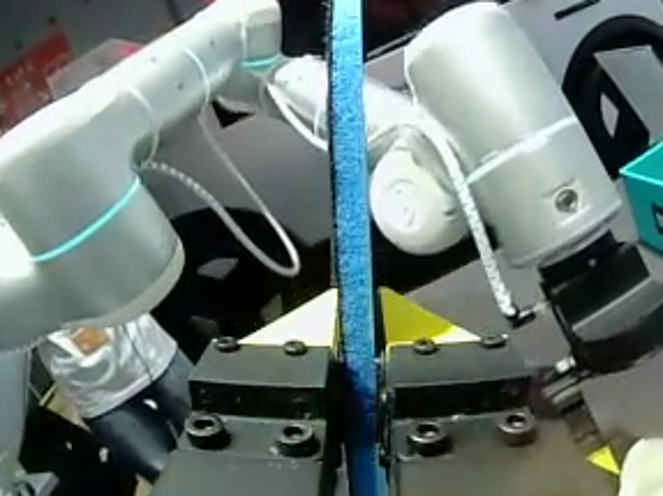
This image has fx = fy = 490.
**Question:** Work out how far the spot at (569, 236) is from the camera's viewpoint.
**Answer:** 28.9 cm.

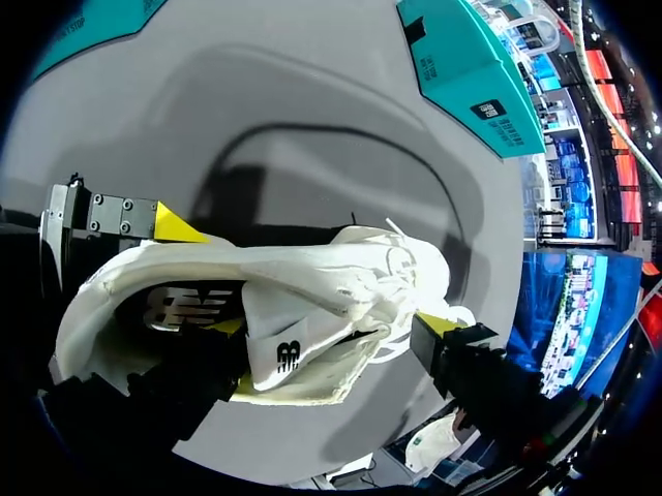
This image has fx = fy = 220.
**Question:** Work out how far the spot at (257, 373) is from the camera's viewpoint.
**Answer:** 7.2 cm.

